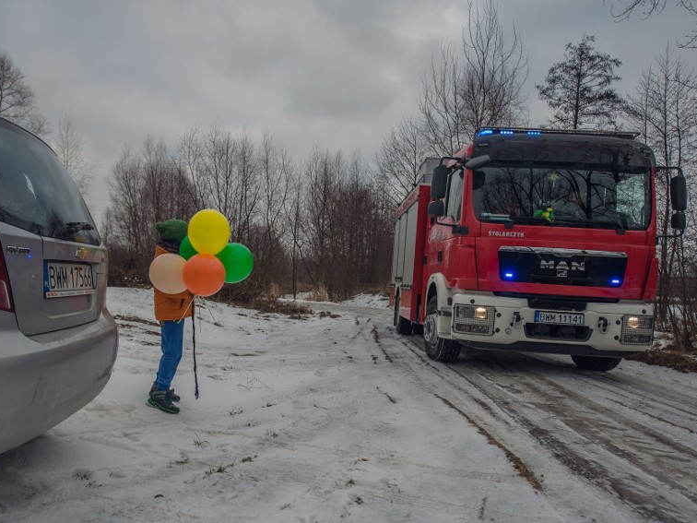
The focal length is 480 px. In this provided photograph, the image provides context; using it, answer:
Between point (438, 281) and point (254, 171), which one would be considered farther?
point (254, 171)

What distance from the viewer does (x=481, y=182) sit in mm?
6052

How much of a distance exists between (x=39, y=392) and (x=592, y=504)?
2683mm

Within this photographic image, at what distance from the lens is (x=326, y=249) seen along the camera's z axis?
3447cm

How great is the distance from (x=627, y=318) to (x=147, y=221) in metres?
20.6

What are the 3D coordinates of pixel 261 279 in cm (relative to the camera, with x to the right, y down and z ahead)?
(-317, 67, 1724)

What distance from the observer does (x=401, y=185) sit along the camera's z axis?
27.2 meters

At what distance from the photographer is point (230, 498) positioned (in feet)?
7.61

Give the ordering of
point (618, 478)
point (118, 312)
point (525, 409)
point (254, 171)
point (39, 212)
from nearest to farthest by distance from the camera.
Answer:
1. point (39, 212)
2. point (618, 478)
3. point (525, 409)
4. point (118, 312)
5. point (254, 171)

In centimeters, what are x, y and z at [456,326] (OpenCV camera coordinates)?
(132, 80, 583)

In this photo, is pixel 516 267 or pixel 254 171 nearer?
pixel 516 267

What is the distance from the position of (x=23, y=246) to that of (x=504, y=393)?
4.35m

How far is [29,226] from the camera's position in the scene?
2.17 m

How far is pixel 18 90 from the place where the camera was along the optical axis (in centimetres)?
2368

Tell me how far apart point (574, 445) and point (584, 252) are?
302 cm

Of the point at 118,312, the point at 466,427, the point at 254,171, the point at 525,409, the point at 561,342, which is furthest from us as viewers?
the point at 254,171

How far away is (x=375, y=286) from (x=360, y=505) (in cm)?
3229

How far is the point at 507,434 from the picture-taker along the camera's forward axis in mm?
3478

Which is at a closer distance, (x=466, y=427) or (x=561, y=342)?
(x=466, y=427)

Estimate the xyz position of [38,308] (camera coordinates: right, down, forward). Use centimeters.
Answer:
(-143, 22, 216)

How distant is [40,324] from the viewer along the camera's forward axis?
216 cm

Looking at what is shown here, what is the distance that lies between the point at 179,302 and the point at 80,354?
4.27 ft

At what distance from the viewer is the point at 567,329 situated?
5.81 meters
